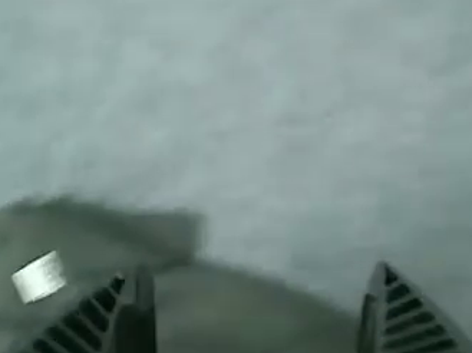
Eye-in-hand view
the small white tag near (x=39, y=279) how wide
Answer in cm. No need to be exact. Looks like 2cm.
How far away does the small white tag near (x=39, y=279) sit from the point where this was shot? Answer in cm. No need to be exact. The small white tag near (x=39, y=279) sits about 30cm away.
